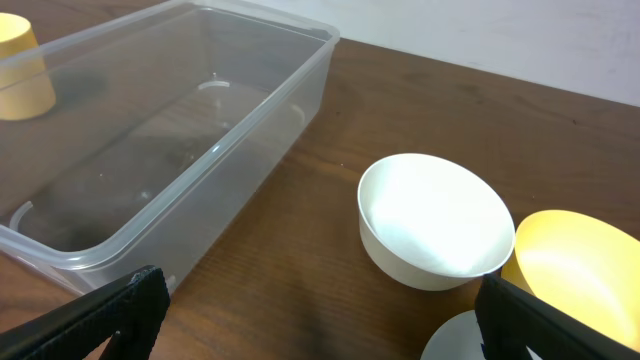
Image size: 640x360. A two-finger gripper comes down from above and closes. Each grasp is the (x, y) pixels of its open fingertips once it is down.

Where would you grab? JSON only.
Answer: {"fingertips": [[367, 300], [416, 253]]}

